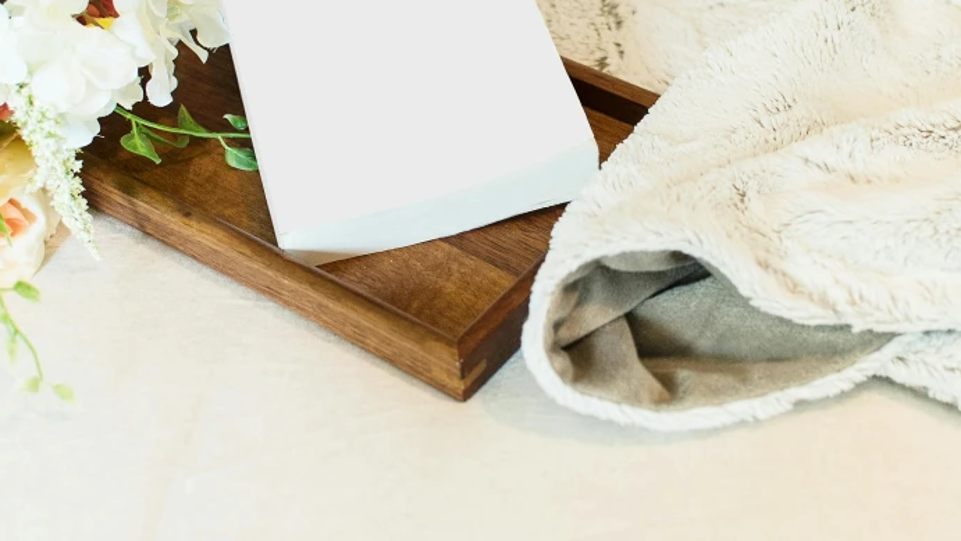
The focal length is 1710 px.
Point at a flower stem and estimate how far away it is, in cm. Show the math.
Position in the image: (178, 130)
Opposite edges: (116, 111), (248, 138)
Apparent span = sqrt((248 - 116)^2 + (138 - 111)^2) = 135 px
True span: about 8.7 cm
Distance = focal length * true span / apparent span = 1710 * 8.7 / 135 = 110.2 cm
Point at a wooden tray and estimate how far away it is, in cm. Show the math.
Position in the image: (362, 292)
Opposite edges: (84, 159), (529, 287)
Apparent span = sqrt((529 - 84)^2 + (287 - 159)^2) = 463 px
True span: about 29.2 cm
Distance = focal length * true span / apparent span = 1710 * 29.2 / 463 = 107.8 cm
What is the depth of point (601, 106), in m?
1.173
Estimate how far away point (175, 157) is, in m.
1.161
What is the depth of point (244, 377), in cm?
105.2
